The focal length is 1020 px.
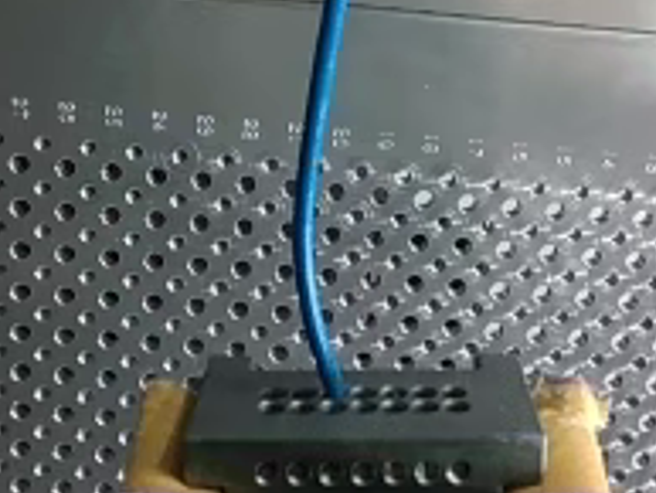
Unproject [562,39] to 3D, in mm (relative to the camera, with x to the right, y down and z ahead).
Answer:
(100, -88, 436)

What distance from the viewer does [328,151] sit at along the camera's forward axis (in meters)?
0.45

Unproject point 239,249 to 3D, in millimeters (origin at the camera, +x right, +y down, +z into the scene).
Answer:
(-40, 2, 465)

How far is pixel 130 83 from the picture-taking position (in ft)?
1.46

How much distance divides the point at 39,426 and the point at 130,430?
0.142ft

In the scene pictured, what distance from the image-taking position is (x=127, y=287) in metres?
0.47

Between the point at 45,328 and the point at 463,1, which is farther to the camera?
the point at 45,328

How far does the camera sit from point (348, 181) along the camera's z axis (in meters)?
0.46

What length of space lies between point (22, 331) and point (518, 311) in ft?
0.76

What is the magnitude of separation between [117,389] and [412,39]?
0.21m

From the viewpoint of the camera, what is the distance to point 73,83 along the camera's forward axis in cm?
44.5

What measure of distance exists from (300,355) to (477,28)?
169 millimetres

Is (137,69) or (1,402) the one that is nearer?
(137,69)

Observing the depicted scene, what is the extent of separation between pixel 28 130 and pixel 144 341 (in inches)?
4.27

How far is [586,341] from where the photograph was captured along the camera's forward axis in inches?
18.71

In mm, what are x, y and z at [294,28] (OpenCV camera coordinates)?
(-14, -92, 436)

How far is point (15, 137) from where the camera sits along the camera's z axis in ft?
1.48

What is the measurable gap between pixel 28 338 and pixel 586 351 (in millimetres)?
260

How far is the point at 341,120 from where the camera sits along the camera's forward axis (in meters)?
0.45

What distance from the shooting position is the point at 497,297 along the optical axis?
0.47 meters

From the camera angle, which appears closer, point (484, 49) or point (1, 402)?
point (484, 49)
